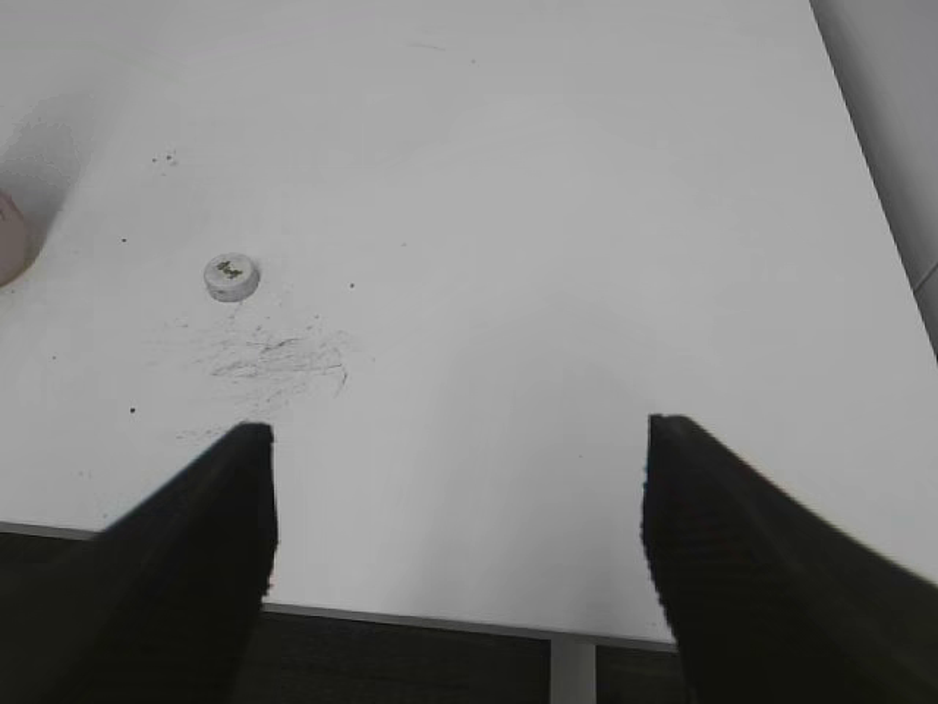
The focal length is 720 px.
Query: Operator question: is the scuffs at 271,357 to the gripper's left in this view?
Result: yes
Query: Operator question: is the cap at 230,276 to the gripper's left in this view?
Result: yes
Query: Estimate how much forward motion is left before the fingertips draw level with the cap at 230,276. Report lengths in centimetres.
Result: approximately 30 cm
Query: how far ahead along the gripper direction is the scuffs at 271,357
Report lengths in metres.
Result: approximately 0.26 m
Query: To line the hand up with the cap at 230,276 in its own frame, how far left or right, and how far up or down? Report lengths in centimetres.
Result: 13 cm to the left, 8 cm down
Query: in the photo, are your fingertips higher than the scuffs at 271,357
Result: no
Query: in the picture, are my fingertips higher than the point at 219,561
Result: yes
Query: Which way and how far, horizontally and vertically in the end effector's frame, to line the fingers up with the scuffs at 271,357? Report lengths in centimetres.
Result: 10 cm to the left, 11 cm down
